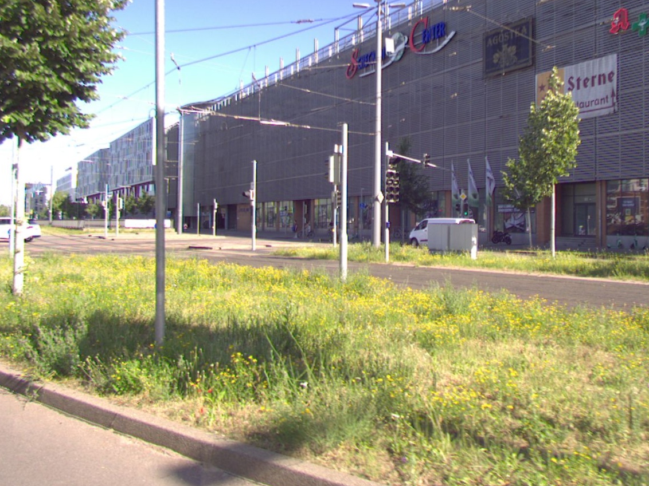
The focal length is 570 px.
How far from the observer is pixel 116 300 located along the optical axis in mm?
10350

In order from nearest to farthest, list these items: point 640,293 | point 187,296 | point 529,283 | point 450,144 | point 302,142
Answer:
point 187,296
point 640,293
point 529,283
point 450,144
point 302,142

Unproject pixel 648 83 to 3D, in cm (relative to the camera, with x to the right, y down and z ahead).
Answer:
(2121, -1012, 3524)

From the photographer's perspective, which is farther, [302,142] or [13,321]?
[302,142]

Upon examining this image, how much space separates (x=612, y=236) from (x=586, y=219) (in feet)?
14.2

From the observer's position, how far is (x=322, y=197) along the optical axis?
239ft

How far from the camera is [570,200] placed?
143 feet

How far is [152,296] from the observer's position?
34.5 ft

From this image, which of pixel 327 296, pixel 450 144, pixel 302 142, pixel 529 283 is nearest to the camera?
pixel 327 296

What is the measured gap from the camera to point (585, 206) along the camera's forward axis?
42.3m

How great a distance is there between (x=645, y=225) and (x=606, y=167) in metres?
4.58

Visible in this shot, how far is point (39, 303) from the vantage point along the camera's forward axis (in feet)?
32.5

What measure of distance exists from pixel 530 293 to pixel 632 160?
29.2m

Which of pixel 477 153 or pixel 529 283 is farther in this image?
pixel 477 153

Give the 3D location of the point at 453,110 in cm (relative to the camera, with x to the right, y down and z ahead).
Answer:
(1193, -1180, 5110)

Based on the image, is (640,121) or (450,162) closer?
(640,121)

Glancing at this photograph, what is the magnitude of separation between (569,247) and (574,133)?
2469 centimetres

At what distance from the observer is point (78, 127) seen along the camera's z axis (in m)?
10.1

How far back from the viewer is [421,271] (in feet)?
64.4

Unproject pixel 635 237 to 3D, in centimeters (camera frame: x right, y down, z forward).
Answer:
(2018, -34, 3556)

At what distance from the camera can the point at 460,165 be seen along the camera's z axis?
50.7 metres

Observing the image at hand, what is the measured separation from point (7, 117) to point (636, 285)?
14.4 meters

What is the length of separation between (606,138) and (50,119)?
122 feet
